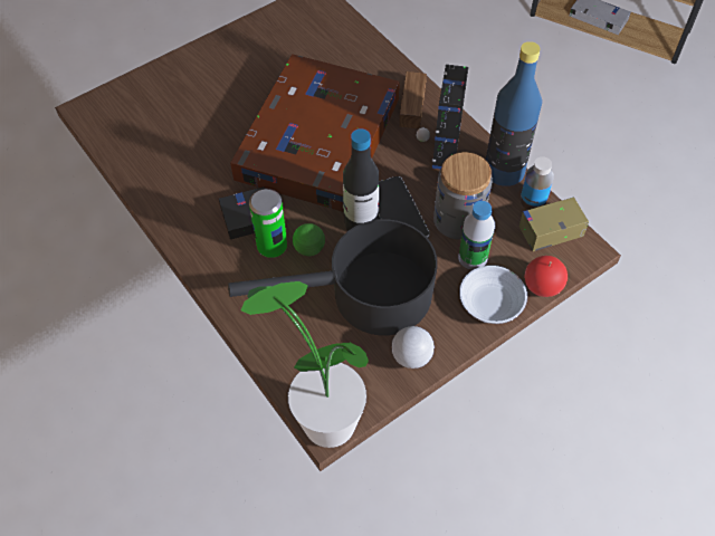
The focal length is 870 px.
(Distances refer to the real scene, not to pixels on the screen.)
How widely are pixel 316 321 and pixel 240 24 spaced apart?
738mm

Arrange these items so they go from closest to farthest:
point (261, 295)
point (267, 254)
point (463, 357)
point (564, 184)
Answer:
point (261, 295)
point (463, 357)
point (267, 254)
point (564, 184)

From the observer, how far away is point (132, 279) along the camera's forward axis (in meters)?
2.610

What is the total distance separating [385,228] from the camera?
146.0 cm

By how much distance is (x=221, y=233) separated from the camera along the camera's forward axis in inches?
60.89

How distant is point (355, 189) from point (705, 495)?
4.622ft

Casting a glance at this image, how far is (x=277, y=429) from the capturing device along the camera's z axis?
7.712 ft

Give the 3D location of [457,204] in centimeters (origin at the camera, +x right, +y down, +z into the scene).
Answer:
(16.6, -10.5, 144.8)

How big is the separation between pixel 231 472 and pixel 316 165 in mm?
1053

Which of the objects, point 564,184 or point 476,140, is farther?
point 564,184

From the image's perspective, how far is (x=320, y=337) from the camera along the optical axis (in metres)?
1.433

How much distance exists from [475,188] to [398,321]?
0.823 ft

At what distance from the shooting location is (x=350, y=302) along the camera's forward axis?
4.524 ft

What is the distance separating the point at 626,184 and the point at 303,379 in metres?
1.831

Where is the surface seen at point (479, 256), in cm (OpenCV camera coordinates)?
(20.6, -2.0, 146.8)

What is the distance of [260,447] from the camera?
91.49 inches

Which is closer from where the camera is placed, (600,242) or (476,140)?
(600,242)

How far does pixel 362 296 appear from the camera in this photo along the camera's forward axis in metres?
1.470

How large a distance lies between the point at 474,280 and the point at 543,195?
206 millimetres

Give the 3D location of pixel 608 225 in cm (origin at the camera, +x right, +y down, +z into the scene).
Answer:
(77.9, -13.4, 270.8)

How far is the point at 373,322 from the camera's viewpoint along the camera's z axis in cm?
139.8

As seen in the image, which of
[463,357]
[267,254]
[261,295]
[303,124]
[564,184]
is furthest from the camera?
[564,184]
